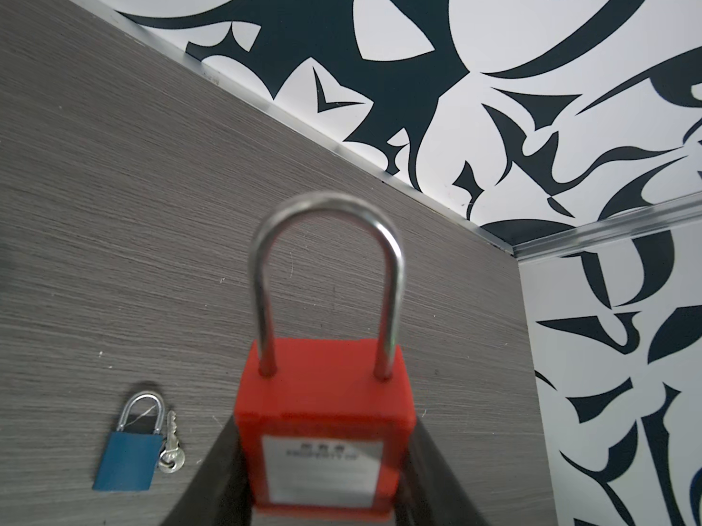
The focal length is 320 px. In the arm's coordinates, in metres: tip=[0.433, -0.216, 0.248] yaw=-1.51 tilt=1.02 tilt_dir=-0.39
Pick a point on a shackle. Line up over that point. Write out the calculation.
Shackle: at (328, 209)
Going straight down, the gripper lands at: (317, 427)
Error right in the image: about -0.030 m, after correcting for the viewing angle (in raw pixels, the point is right of the landing spot)
Error up in the image: about 0.038 m
Image right, in the arm's axes = (cos(yaw), sin(yaw)) = (cos(-1.51), sin(-1.51)) = (0.061, -0.998)
Image up, in the arm's axes = (-sin(yaw), cos(yaw)) = (0.998, 0.061)
Move = error right * image right + error up * image up = -0.030 * (0.061, -0.998) + 0.038 * (0.998, 0.061) = (0.036, 0.032) m
New position = tip + move = (0.433, -0.216) + (0.036, 0.032) = (0.469, -0.184) m
Length of the move = sqrt(0.036^2 + 0.032^2) = 0.048 m
Lined up before moving (within 0.02 m)? 0.048 >= 0.02, so no
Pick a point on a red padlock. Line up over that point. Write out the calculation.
Red padlock: at (325, 413)
Going straight down, the gripper lands at: (317, 427)
Error right in the image: about -0.016 m, after correcting for the viewing angle (in raw pixels, the point is right of the landing spot)
Error up in the image: about 0.005 m
Image right, in the arm's axes = (cos(yaw), sin(yaw)) = (cos(-1.51), sin(-1.51)) = (0.061, -0.998)
Image up, in the arm's axes = (-sin(yaw), cos(yaw)) = (0.998, 0.061)
Move = error right * image right + error up * image up = -0.016 * (0.061, -0.998) + 0.005 * (0.998, 0.061) = (0.004, 0.016) m
New position = tip + move = (0.433, -0.216) + (0.004, 0.016) = (0.437, -0.200) m
Length of the move = sqrt(0.004^2 + 0.016^2) = 0.016 m
Lined up before moving (within 0.02 m)? 0.016 < 0.02, so yes
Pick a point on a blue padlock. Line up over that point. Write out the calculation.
Blue padlock: at (132, 450)
Going straight down, the gripper lands at: (317, 427)
Error right in the image: about -0.016 m
Error up in the image: about -0.028 m
Image right, in the arm's axes = (cos(yaw), sin(yaw)) = (cos(-1.51), sin(-1.51)) = (0.061, -0.998)
Image up, in the arm's axes = (-sin(yaw), cos(yaw)) = (0.998, 0.061)
Move = error right * image right + error up * image up = -0.016 * (0.061, -0.998) + (-0.028) * (0.998, 0.061) = (-0.029, 0.014) m
New position = tip + move = (0.433, -0.216) + (-0.029, 0.014) = (0.404, -0.202) m
Length of the move = sqrt((-0.029)^2 + 0.014^2) = 0.032 m
Lined up before moving (within 0.02 m)? 0.032 >= 0.02, so no
